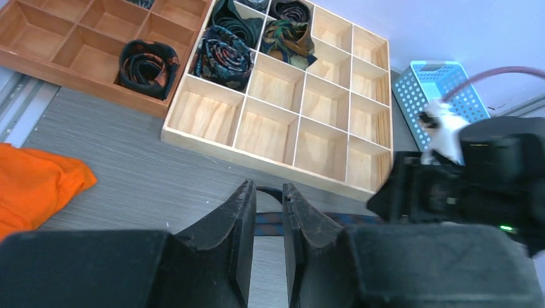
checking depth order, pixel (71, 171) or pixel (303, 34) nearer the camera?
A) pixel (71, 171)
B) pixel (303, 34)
A) pixel (71, 171)
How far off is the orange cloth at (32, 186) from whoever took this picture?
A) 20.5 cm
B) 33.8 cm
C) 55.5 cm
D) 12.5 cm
B) 33.8 cm
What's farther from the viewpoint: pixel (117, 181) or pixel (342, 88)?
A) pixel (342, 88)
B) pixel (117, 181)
A) pixel (342, 88)
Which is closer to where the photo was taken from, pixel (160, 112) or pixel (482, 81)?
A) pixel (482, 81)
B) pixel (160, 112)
B) pixel (160, 112)
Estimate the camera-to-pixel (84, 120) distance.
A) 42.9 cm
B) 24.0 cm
A) 42.9 cm
